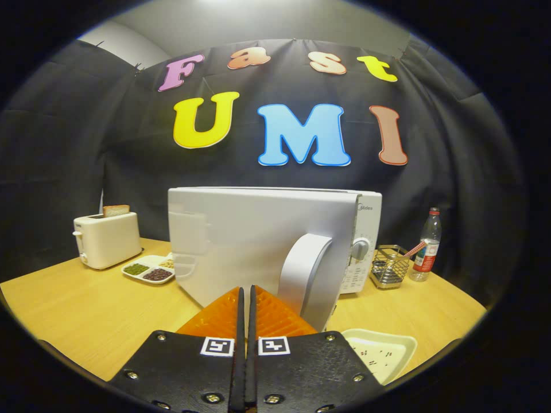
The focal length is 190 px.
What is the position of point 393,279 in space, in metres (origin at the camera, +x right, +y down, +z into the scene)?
(0.290, 0.190, 0.354)

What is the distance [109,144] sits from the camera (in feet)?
2.20

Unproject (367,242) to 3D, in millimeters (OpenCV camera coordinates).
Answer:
(169, 71, 307)

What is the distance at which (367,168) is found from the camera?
24.69 inches

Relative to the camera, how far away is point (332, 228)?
130mm

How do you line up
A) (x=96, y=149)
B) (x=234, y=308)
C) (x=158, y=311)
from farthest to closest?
(x=96, y=149), (x=158, y=311), (x=234, y=308)

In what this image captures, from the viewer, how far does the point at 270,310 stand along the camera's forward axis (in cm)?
10.2

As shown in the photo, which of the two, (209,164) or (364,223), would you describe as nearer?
(364,223)

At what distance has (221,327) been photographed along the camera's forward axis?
0.08 metres

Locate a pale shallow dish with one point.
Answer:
(383, 353)

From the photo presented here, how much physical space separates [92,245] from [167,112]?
73.9 cm

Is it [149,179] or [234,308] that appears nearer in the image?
[234,308]

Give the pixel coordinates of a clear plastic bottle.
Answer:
(427, 246)

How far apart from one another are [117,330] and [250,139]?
2.419 ft

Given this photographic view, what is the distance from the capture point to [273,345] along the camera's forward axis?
0.06m

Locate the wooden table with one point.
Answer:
[73,310]

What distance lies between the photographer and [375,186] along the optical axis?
0.63m

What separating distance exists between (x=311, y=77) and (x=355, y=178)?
54.8cm

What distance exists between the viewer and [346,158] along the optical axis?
63.1 centimetres

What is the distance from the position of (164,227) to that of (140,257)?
24.3 centimetres

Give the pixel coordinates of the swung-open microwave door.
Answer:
(256, 241)
